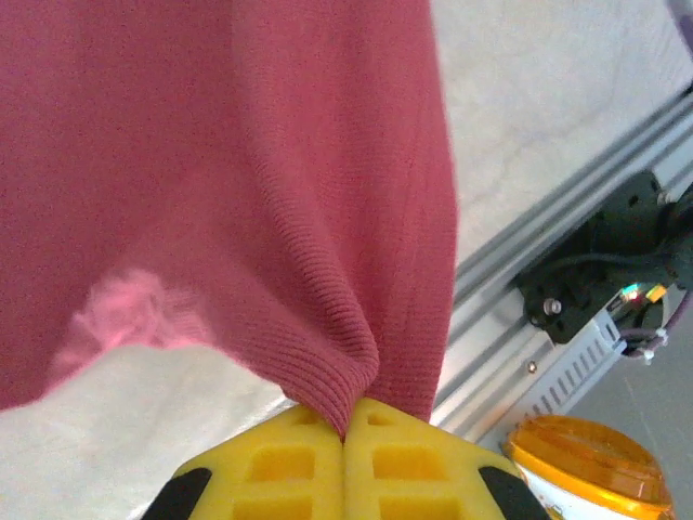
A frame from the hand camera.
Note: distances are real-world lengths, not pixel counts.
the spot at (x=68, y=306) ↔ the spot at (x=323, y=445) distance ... 20.0 cm.
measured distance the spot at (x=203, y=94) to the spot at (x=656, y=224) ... 32.7 cm.
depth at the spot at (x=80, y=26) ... 22.7 cm.
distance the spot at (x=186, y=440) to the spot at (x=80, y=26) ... 23.6 cm.
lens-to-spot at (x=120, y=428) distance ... 23.2 cm.
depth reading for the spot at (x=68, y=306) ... 21.6 cm.
